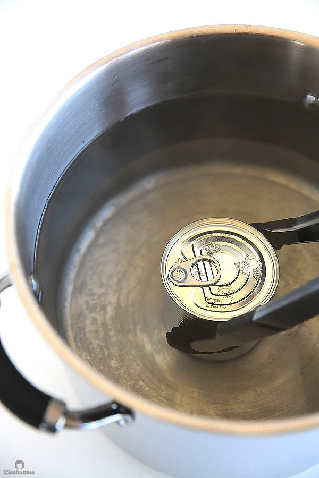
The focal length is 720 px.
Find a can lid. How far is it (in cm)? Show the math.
Location: (219, 269)
Edges: (161, 266), (278, 270)
Apparent size = sqrt((278 - 161)^2 + (270 - 266)^2) = 117 px
Real size ≈ 7.5 cm
Distance = focal length * real size / apparent size = 720 * 7.5 / 117 = 46.2 cm
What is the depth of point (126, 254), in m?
0.51
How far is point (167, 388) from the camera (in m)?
0.45
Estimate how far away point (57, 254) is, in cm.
48.4
